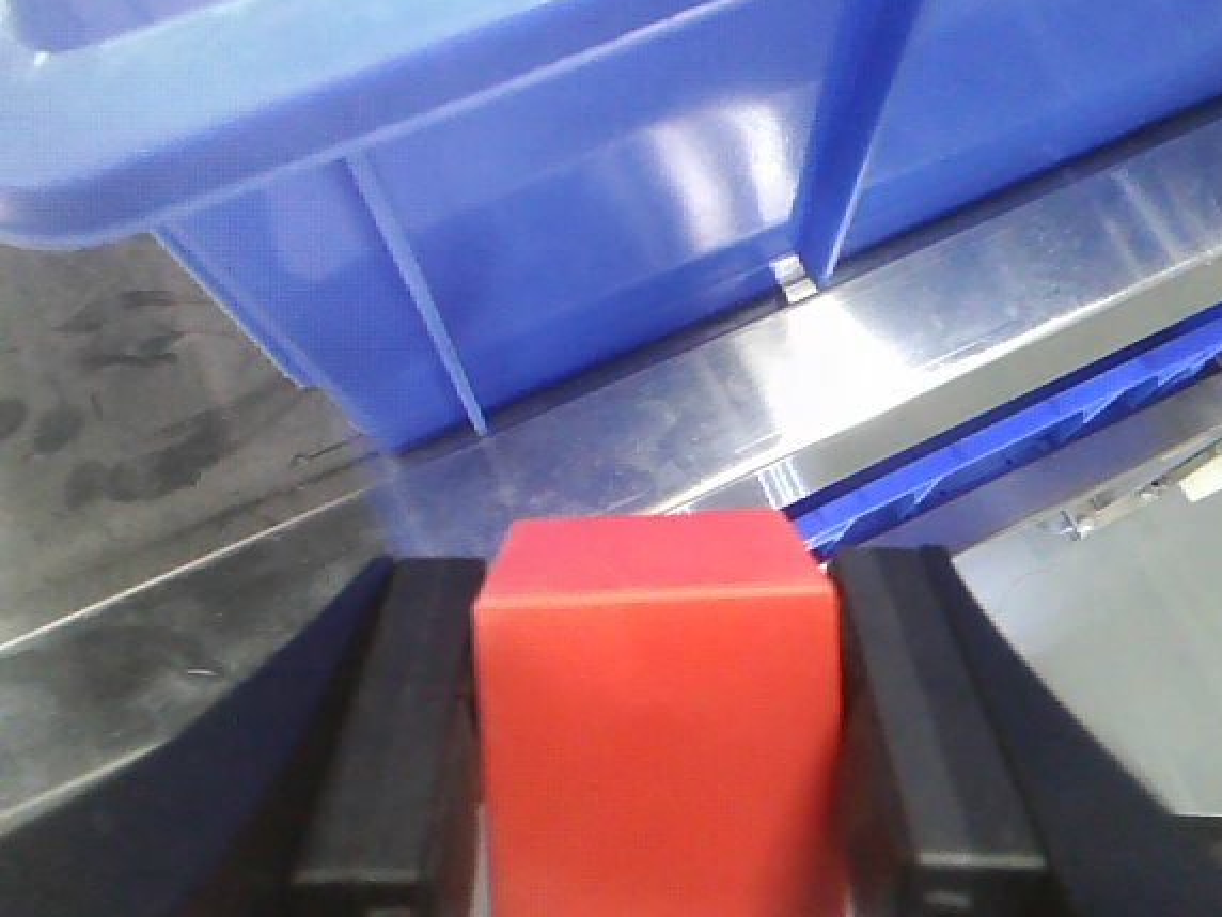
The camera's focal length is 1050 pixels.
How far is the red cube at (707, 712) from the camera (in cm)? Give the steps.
Physical size: about 3.4 cm
Opposite edges: (479, 712), (842, 712)
Size in pixels = 842 - 479 = 363 px
Depth = focal length * physical size / size in pixels = 1050 * 3.4 / 363 = 9.8 cm
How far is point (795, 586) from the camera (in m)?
0.098
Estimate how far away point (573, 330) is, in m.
0.251
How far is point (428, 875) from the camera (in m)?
0.075
